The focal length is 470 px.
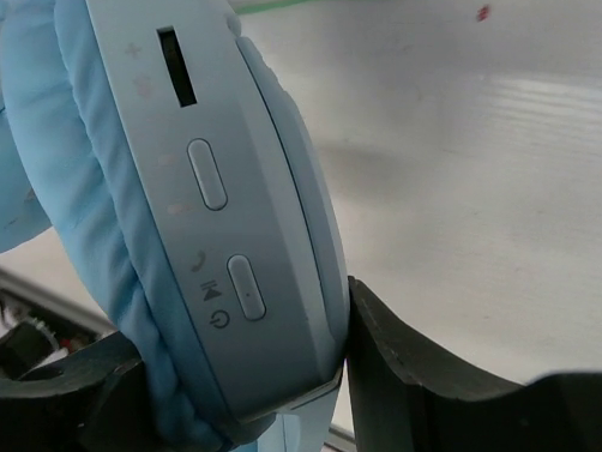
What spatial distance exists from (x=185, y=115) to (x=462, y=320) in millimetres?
245

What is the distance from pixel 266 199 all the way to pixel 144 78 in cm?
3.1

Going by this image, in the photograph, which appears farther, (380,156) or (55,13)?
(380,156)

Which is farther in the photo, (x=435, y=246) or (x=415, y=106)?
(x=435, y=246)

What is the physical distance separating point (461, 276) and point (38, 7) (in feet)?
0.781

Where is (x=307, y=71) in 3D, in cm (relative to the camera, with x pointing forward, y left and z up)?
(24.2, -0.3, 8.0)

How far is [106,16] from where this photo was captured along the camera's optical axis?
87 millimetres

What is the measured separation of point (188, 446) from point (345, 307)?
43 mm

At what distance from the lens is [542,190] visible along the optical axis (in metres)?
0.218

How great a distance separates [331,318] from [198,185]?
0.132ft

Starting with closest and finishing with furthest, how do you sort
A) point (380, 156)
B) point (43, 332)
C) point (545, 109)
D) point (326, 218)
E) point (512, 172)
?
point (326, 218), point (545, 109), point (512, 172), point (380, 156), point (43, 332)

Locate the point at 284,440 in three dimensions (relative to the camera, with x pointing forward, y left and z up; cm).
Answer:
(14.6, 0.5, -6.7)

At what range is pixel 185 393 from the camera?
0.090 meters

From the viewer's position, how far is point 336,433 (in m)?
0.437

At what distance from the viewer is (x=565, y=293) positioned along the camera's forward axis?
241mm

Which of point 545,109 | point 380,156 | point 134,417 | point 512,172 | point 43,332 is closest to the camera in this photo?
point 134,417

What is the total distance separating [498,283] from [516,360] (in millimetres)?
60

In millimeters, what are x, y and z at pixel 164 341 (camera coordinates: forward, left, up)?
(88, 26, -22)

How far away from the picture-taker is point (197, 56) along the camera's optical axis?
89 mm

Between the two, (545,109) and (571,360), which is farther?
(571,360)

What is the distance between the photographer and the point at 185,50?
0.291 feet

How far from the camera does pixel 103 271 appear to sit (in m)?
0.088

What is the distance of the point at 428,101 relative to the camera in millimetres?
221
